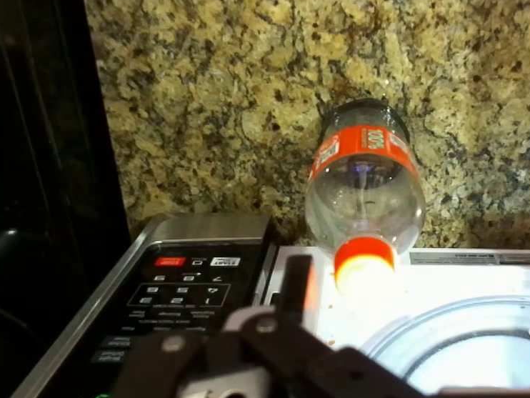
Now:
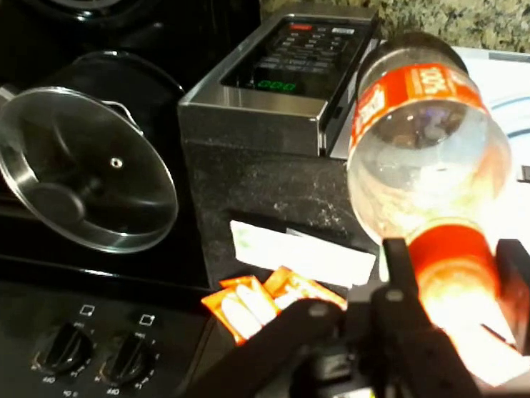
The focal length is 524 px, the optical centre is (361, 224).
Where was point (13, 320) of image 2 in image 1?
out of view
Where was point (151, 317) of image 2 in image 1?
out of view
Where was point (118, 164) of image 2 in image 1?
out of view
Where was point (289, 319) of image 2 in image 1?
on the gripper
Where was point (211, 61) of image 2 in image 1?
[63, 291]
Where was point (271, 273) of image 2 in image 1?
out of view
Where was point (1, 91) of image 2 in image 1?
out of view
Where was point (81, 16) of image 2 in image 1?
out of view
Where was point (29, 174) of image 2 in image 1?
out of view
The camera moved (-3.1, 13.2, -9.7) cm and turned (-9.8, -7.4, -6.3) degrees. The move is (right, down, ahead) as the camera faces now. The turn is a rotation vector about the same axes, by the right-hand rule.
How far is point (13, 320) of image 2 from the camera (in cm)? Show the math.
Same point in image 1: out of view, so can't triangulate
Depth by eye ≈ 58.7 cm
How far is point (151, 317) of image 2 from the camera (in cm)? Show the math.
Same point in image 1: out of view, so can't triangulate
Depth by eye ≈ 59.4 cm
